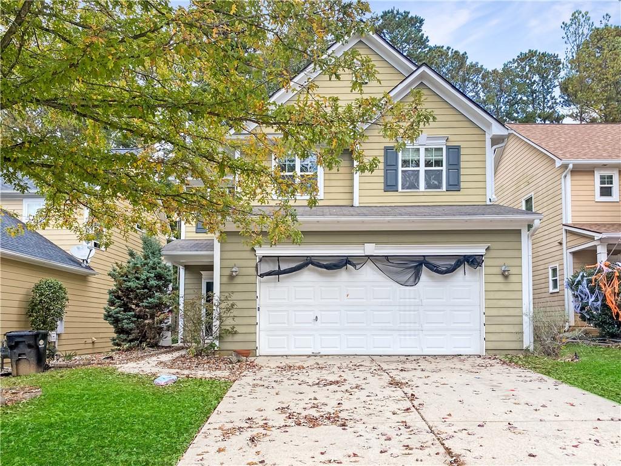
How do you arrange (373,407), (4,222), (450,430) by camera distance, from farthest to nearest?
(4,222) → (373,407) → (450,430)

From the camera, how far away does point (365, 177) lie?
12.7 metres

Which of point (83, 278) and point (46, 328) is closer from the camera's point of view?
point (46, 328)

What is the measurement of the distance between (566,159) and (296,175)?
11504mm

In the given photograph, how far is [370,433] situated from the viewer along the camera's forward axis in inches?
214

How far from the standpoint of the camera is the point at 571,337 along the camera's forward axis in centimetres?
1291

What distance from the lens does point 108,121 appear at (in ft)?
18.7

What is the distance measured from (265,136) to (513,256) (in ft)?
22.8

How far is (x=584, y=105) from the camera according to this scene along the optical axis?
28.8 meters

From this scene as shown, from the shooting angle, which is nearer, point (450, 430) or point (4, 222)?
point (450, 430)

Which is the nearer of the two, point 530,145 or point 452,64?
point 530,145

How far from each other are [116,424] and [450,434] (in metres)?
3.63

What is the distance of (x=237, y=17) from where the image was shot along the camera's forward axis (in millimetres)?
5148

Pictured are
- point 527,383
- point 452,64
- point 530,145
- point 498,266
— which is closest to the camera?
point 527,383

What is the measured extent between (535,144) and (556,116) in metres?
16.8

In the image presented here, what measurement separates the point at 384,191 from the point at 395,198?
1.01 ft

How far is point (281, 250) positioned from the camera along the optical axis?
11.5m

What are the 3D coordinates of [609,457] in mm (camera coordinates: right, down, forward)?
(2698, 2025, 4676)

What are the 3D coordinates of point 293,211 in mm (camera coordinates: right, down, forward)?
(-260, -324, 7805)

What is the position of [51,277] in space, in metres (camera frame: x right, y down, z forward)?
(-6.89, 1.19, 13.81)

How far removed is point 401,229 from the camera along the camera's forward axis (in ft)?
37.4

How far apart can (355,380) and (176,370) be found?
11.2 feet

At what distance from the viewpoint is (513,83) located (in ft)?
110
